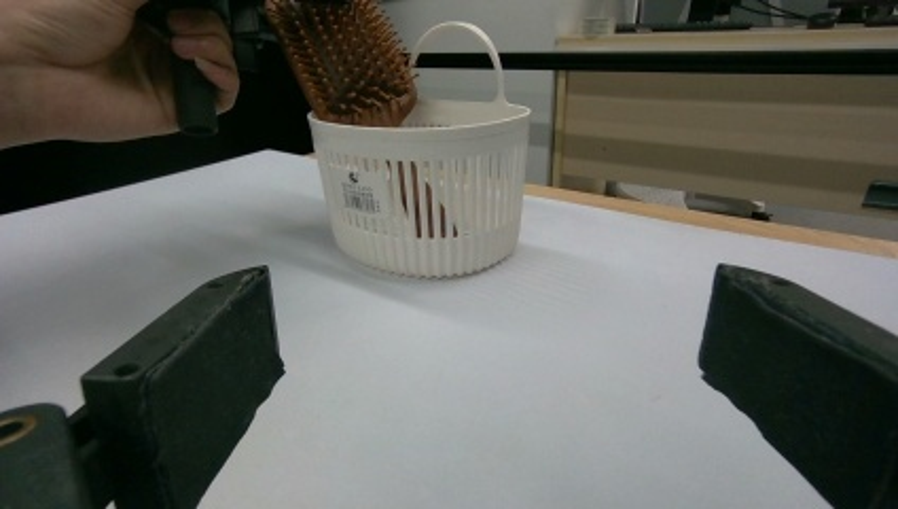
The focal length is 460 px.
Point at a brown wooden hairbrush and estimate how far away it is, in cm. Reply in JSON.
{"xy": [344, 51], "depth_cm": 32.3}
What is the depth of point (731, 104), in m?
1.179
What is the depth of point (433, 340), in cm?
25.1
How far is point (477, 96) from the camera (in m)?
1.560
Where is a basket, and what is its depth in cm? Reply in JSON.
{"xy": [422, 179], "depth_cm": 27.5}
